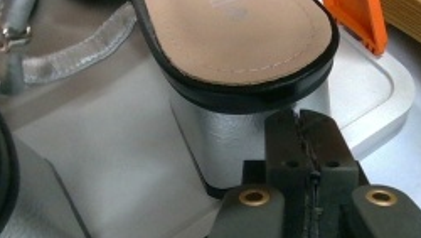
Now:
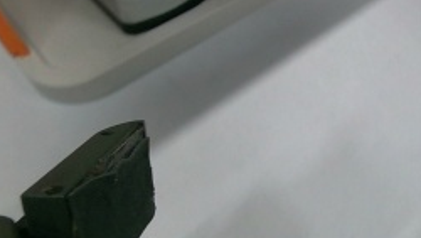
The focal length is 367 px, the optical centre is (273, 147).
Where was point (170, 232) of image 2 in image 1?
out of view
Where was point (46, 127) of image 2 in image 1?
out of view
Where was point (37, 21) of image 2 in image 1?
out of view
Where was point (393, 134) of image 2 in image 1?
out of view
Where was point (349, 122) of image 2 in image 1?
out of view
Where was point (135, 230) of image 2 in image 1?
on the gripper
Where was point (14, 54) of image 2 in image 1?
out of view
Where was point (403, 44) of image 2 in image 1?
out of view
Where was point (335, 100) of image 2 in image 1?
out of view
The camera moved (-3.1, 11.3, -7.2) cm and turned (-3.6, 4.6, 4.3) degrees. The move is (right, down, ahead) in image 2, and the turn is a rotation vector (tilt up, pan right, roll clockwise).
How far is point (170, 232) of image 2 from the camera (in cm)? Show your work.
Same point in image 1: out of view, so can't triangulate
Estimated depth: about 13.6 cm
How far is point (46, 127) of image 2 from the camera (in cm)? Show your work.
Same point in image 1: out of view, so can't triangulate
Estimated depth: about 15.3 cm
